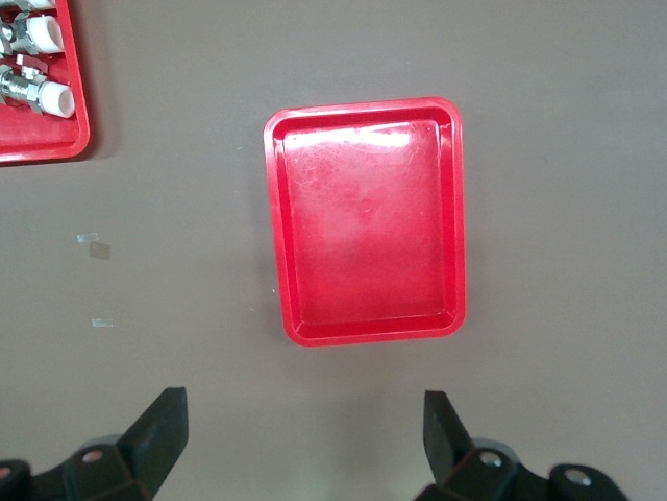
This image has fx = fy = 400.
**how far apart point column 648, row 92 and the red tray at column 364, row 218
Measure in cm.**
42.9 centimetres

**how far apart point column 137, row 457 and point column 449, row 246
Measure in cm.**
52.1 centimetres

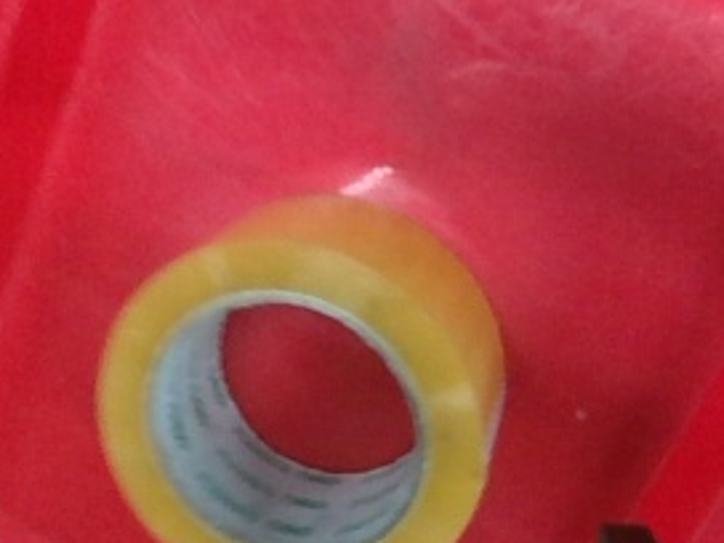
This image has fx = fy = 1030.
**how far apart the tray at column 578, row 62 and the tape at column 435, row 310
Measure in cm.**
8.2 centimetres

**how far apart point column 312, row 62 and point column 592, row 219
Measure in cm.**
9.5 centimetres

